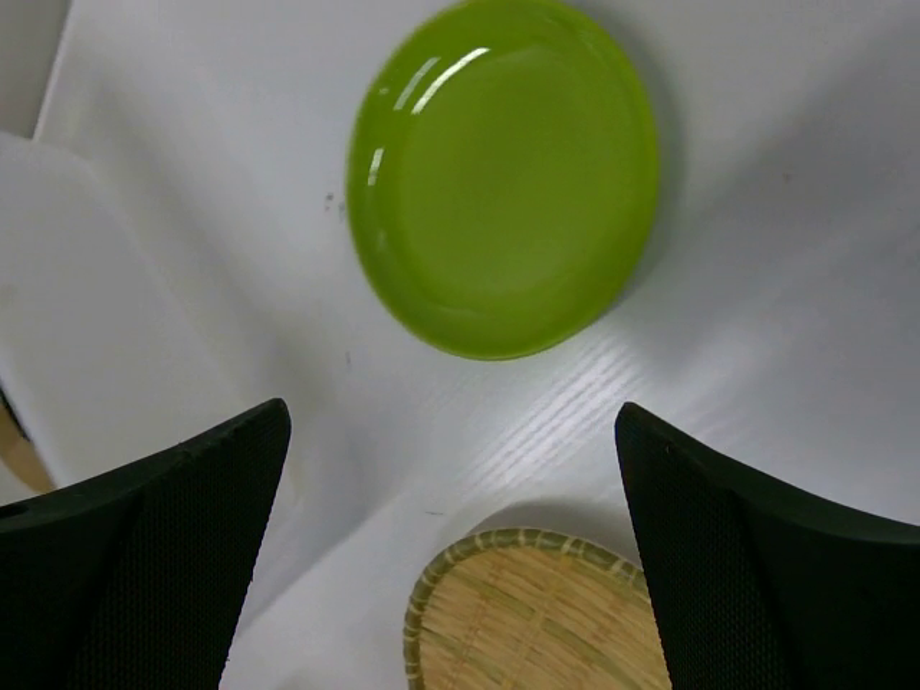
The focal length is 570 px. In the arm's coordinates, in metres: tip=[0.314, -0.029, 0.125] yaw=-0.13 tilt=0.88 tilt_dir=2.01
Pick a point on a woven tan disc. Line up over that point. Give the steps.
Woven tan disc: pixel (532, 610)
Going straight down, the gripper lands at: (600, 351)
Gap right in the picture: about -0.025 m
Gap up in the picture: about -0.126 m
Picture right, in the arm's axes = (cos(yaw), sin(yaw)) = (cos(-0.13), sin(-0.13)) = (0.992, -0.130)
Picture up, in the arm's axes = (-sin(yaw), cos(yaw)) = (0.130, 0.992)
Move = gap right * picture right + gap up * picture up = -0.025 * (0.992, -0.130) + (-0.126) * (0.130, 0.992) = (-0.041, -0.122) m
Target = tip + move = (0.314, -0.029) + (-0.041, -0.122) = (0.273, -0.151) m
Length of the move = sqrt((-0.041)^2 + (-0.122)^2) = 0.129 m
Lined up before moving (within 0.02 m)? 0.129 >= 0.02, so no
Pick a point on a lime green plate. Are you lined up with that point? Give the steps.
Lime green plate: pixel (503, 161)
Going straight down, the gripper lands at: (600, 351)
Gap right in the picture: about -0.044 m
Gap up in the picture: about 0.080 m
Picture right, in the arm's axes = (cos(yaw), sin(yaw)) = (cos(-0.13), sin(-0.13)) = (0.992, -0.130)
Picture up, in the arm's axes = (-sin(yaw), cos(yaw)) = (0.130, 0.992)
Move = gap right * picture right + gap up * picture up = -0.044 * (0.992, -0.130) + 0.080 * (0.130, 0.992) = (-0.033, 0.085) m
Target = tip + move = (0.314, -0.029) + (-0.033, 0.085) = (0.281, 0.056) m
Length of the move = sqrt((-0.033)^2 + 0.085^2) = 0.091 m
Lined up (within 0.02 m)? 0.091 >= 0.02, so no
